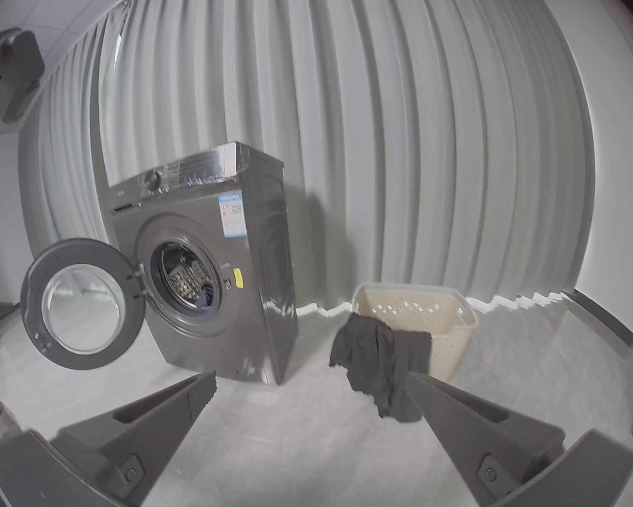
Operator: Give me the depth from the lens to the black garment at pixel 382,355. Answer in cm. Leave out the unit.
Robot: 50.6
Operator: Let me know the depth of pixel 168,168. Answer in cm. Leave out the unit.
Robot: 48.8
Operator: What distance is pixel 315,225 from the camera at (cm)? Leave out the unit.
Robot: 109.2
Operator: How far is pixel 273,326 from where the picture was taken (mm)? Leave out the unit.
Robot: 662
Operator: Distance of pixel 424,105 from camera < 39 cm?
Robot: no
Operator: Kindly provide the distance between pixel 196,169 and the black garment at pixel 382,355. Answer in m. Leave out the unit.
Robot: 0.711
